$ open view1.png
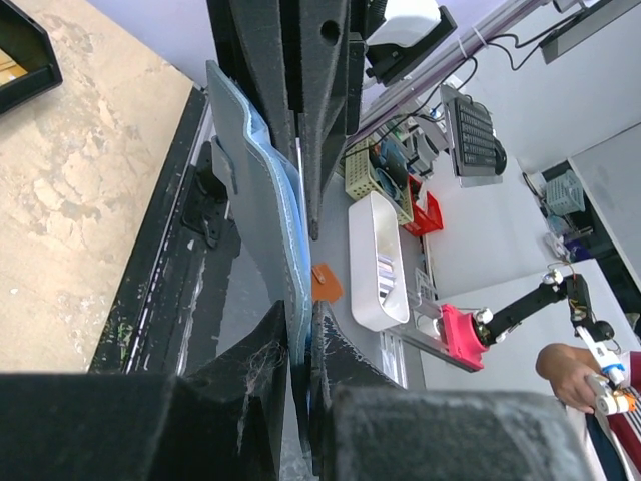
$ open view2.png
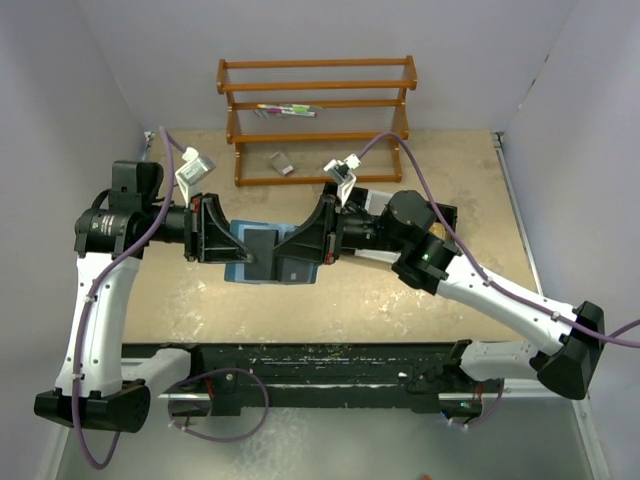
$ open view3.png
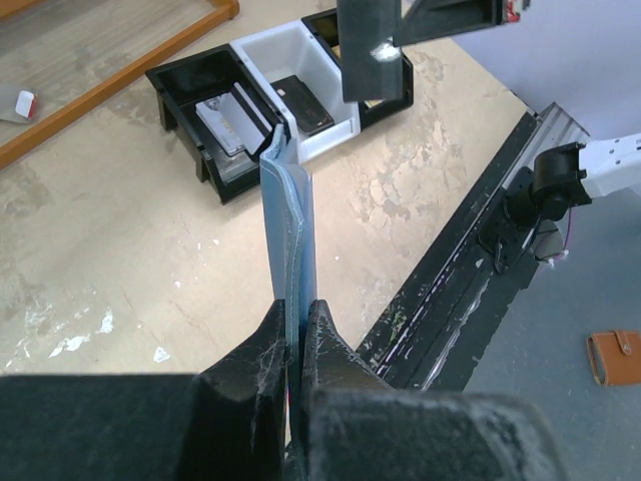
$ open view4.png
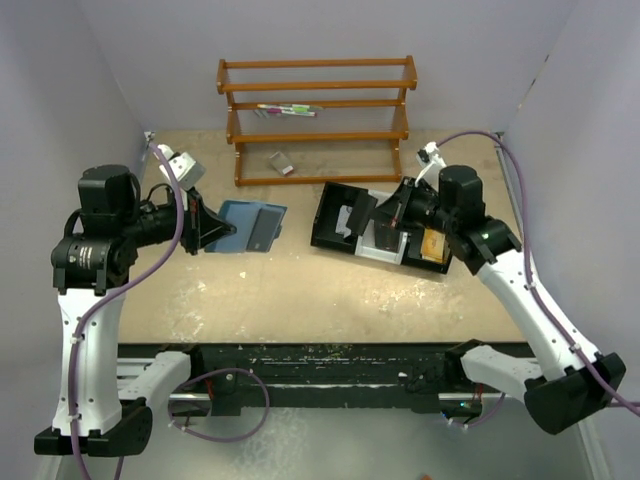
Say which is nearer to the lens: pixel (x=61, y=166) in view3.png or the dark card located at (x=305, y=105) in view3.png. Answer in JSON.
{"value": "pixel (x=61, y=166) in view3.png"}
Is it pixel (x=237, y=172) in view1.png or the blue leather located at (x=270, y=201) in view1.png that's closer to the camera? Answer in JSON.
{"value": "blue leather located at (x=270, y=201) in view1.png"}
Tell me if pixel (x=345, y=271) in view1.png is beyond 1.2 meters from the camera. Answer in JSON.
{"value": false}
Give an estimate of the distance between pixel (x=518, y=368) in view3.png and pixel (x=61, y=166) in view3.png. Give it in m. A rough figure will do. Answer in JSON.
{"value_m": 0.7}
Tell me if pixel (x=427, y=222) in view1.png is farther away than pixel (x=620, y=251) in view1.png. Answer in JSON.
{"value": true}
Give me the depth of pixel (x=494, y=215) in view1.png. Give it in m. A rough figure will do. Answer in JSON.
{"value_m": 3.2}
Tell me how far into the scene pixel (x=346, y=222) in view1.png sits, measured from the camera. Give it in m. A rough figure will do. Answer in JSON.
{"value_m": 1.0}
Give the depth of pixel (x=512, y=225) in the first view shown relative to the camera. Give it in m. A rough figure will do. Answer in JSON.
{"value_m": 3.0}
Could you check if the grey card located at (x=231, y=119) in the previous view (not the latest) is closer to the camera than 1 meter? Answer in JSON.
{"value": true}
